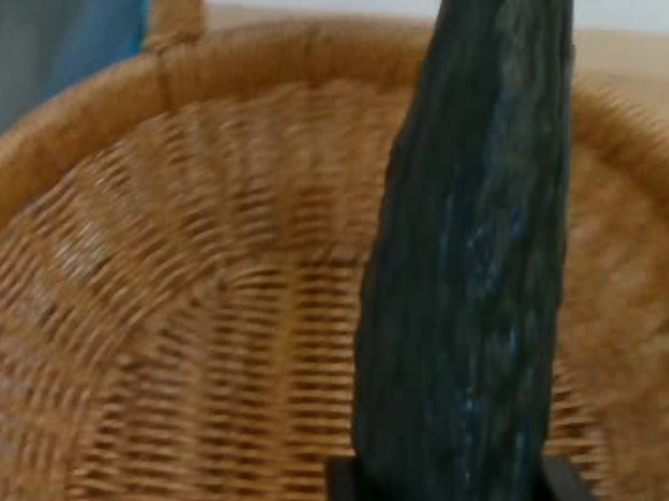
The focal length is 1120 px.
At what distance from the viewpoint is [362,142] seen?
0.370 metres

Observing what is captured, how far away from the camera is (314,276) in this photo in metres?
0.377

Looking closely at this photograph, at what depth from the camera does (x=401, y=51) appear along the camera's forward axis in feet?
1.180

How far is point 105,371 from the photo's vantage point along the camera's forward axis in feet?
1.158

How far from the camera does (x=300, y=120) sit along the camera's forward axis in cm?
36.7

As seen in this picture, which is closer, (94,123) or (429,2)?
(94,123)

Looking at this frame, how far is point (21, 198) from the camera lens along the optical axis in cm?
33.9

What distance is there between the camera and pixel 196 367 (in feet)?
1.188

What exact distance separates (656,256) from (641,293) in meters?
0.014

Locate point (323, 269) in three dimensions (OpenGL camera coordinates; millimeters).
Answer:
(-4, -6, -378)

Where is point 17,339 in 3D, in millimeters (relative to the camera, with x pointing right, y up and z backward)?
(-97, -27, -339)

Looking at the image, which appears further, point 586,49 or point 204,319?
point 586,49

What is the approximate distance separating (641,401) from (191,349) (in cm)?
14.3

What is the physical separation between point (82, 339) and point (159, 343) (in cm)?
2.5

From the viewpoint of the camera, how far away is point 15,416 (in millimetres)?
334

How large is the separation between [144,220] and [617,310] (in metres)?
0.153

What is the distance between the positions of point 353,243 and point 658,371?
0.104 meters

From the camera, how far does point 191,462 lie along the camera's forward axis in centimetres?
34.8

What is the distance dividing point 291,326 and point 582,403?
0.316ft

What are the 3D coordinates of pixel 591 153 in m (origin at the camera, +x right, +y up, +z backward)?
(0.078, 0.029, -0.356)

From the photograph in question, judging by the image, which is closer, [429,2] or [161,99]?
[161,99]
